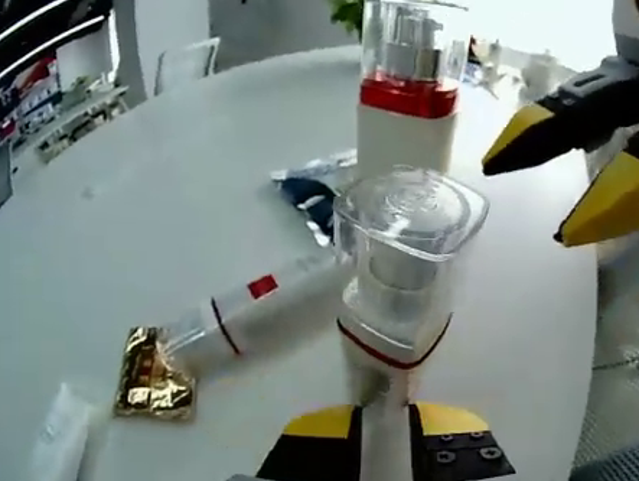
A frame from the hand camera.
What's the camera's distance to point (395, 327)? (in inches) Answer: Estimated at 2.9 inches.
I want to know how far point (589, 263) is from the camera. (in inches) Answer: Close to 7.5 inches.
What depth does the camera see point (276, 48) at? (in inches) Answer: Its depth is about 94.5 inches.
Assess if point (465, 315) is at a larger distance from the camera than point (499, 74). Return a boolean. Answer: false
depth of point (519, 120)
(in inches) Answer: Estimated at 4.6 inches.
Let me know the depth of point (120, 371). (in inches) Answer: Estimated at 6.3 inches.
